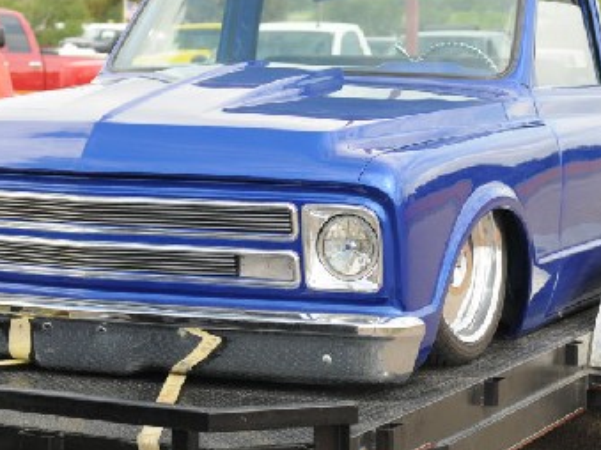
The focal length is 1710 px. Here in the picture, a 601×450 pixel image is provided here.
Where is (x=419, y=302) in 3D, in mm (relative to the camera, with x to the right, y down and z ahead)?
(334, 217, 4806)

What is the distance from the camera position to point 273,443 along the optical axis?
439cm

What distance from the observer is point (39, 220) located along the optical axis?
4994 millimetres

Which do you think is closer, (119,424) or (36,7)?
(119,424)

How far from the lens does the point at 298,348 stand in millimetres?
4702

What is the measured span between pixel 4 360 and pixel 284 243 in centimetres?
96

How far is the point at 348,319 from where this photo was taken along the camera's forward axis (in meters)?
4.68

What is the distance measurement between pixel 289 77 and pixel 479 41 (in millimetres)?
794

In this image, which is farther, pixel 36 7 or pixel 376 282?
pixel 36 7

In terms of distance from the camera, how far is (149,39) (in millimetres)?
6565

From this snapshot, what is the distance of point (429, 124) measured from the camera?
17.5 feet

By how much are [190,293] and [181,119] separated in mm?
538

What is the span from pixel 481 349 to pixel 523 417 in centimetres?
25

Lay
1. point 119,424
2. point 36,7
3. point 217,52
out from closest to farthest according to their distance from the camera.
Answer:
point 119,424 → point 217,52 → point 36,7

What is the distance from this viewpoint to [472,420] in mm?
5048

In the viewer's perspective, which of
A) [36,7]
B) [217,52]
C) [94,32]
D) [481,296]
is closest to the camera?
[481,296]

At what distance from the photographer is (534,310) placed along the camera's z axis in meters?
5.92

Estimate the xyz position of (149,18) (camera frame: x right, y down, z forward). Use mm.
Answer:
(-590, -808, 6657)

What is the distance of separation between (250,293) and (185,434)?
68 cm

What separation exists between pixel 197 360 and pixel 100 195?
55 cm

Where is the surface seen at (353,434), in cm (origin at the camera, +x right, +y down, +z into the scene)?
(14, 54, 440)

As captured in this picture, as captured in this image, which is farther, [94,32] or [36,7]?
[36,7]

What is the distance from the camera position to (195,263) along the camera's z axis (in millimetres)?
4826
